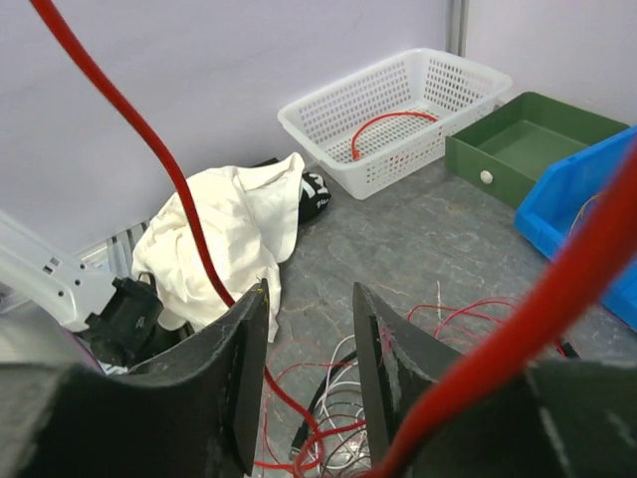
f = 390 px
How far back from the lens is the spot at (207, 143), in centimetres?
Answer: 71.9
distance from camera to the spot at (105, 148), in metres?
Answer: 0.642
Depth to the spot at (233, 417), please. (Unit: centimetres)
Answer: 8.2
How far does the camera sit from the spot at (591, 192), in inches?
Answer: 20.9
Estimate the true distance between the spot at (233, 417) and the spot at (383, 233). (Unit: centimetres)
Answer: 54.2
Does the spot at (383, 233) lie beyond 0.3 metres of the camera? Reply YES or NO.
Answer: YES
